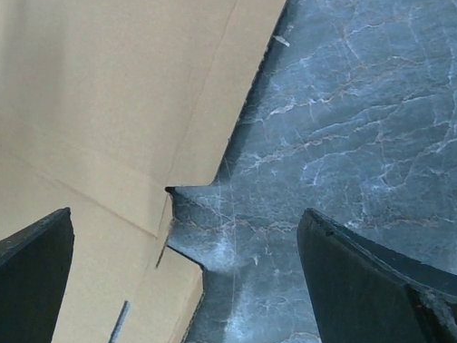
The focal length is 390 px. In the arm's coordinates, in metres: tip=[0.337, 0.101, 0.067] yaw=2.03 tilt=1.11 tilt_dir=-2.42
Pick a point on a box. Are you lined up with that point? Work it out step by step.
Box: at (114, 44)
Going straight down, the gripper lands at: (238, 221)
Error right in the image ≈ -0.074 m
Error up in the image ≈ 0.110 m
Image right, in the arm's axes = (cos(yaw), sin(yaw)) = (cos(2.03), sin(2.03)) = (-0.443, 0.896)
Image up, in the arm's axes = (-sin(yaw), cos(yaw)) = (-0.896, -0.443)
Move = error right * image right + error up * image up = -0.074 * (-0.443, 0.896) + 0.110 * (-0.896, -0.443) = (-0.066, -0.115) m
New position = tip + move = (0.337, 0.101) + (-0.066, -0.115) = (0.271, -0.014) m
Distance to move = sqrt((-0.066)^2 + (-0.115)^2) = 0.133 m
Lined up (within 0.02 m)? 0.133 >= 0.02, so no
